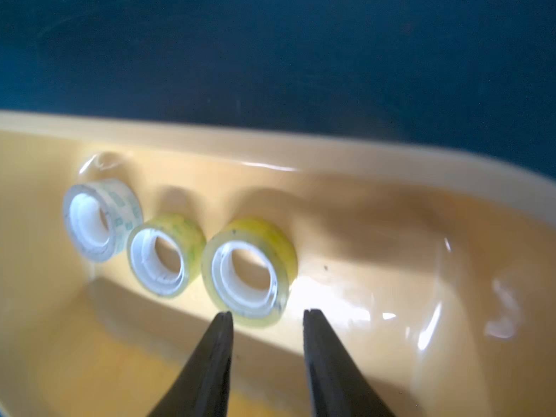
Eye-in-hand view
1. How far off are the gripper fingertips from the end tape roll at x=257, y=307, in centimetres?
It measures 1.8 centimetres.
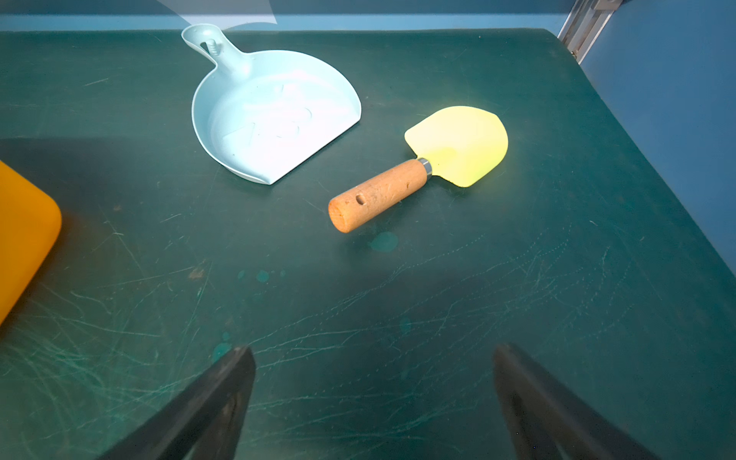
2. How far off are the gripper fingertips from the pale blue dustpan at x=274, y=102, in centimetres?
It measures 25.3 centimetres.
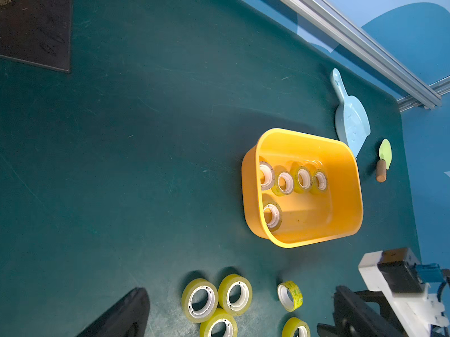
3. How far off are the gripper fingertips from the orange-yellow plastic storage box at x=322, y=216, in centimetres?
It measures 33.7 centimetres.
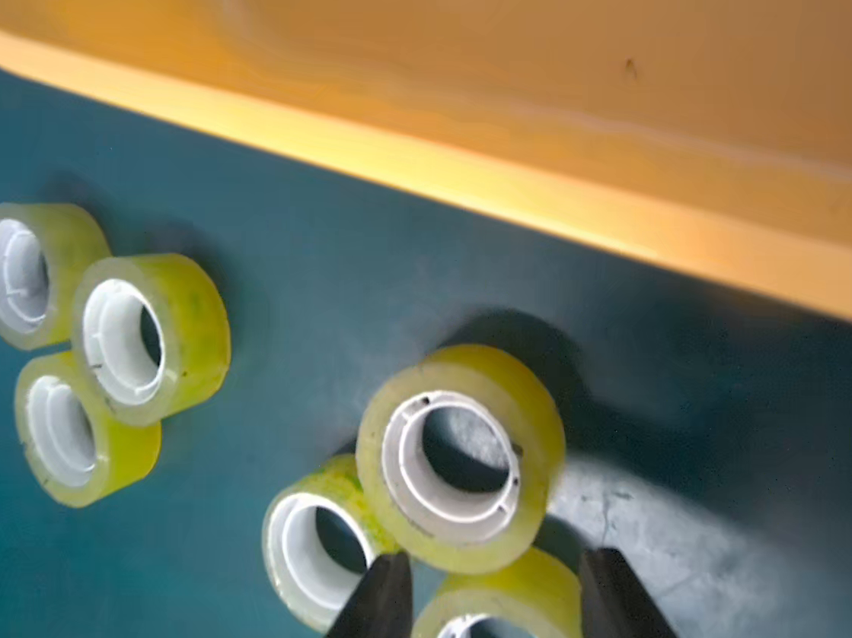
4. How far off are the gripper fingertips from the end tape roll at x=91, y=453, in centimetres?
It measures 15.7 centimetres.
